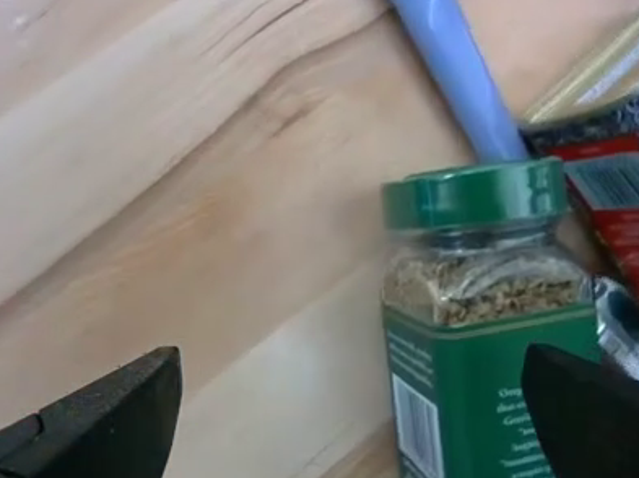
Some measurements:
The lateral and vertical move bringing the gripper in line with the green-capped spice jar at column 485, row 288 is 29 mm to the right and 13 mm up.
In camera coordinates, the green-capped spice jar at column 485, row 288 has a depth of 116 mm.
